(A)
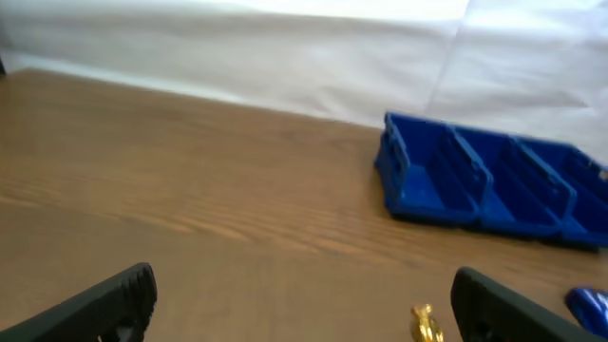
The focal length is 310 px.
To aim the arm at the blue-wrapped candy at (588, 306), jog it 266 millimeters to the right and 169 millimeters down.
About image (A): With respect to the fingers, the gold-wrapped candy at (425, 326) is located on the right.
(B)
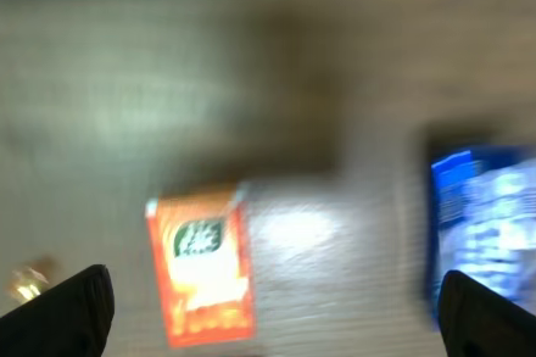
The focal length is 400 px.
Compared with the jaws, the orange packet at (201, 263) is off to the left.
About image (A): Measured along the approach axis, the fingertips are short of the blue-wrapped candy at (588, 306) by 149 millimeters.
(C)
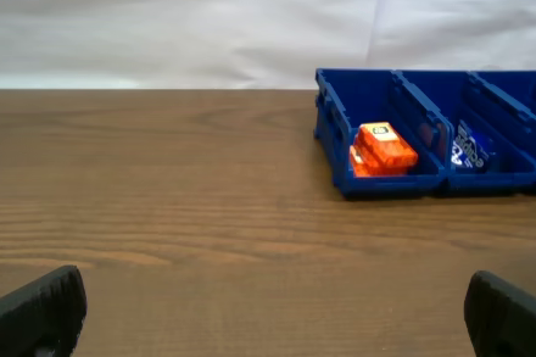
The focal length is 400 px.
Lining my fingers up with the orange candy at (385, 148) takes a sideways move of 99 millimeters to the right.
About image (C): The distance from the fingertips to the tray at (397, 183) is 304 millimeters.
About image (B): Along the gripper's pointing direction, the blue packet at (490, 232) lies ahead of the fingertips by 59 millimeters.
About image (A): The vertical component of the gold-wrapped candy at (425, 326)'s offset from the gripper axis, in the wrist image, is 157 millimeters down.
